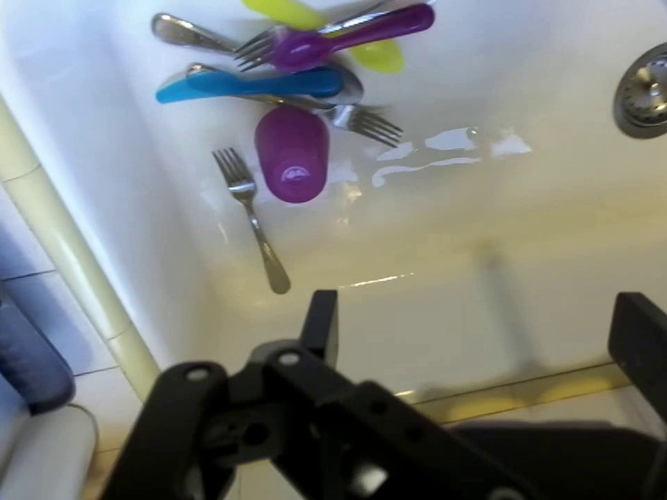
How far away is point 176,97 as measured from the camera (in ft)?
1.609

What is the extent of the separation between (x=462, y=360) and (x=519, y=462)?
1.715 ft

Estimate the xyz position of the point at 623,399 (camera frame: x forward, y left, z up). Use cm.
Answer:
(54.7, -32.6, -16.8)

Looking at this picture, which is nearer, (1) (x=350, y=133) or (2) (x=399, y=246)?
(1) (x=350, y=133)

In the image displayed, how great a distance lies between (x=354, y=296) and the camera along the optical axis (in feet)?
2.124

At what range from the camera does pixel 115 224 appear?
42.0 cm

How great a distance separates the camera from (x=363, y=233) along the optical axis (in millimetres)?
609

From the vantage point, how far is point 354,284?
2.142 ft

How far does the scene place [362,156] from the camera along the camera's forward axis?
0.550m

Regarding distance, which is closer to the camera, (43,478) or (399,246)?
(43,478)

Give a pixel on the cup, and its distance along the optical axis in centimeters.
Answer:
(292, 153), 45.6 centimeters

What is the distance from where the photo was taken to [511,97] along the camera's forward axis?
0.523 m

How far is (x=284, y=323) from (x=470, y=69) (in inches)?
14.17

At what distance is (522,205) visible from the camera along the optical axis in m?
0.604

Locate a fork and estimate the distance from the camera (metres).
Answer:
(251, 216), 0.573 metres

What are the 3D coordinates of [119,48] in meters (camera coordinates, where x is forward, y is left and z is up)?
(0.460, 0.184, 0.175)

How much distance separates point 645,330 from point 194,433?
116mm

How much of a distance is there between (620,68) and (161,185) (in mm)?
485

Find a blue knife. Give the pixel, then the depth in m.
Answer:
(251, 85), 0.488 m

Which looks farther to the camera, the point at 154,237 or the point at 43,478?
the point at 154,237
